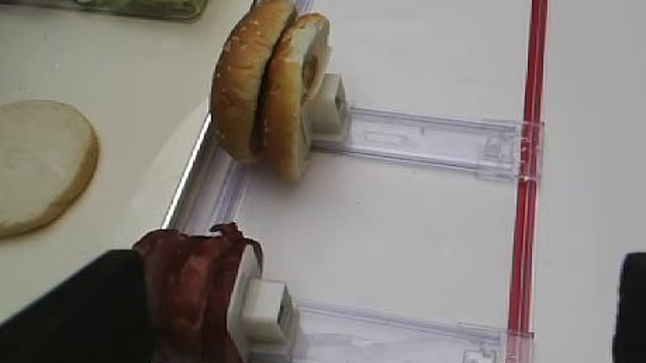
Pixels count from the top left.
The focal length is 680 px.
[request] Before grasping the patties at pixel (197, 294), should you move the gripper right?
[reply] No.
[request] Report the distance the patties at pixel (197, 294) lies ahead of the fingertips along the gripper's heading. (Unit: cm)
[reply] ~14.3 centimeters.
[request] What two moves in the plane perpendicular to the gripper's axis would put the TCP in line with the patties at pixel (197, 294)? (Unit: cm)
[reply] Left 7.7 centimeters, down 10.2 centimeters.
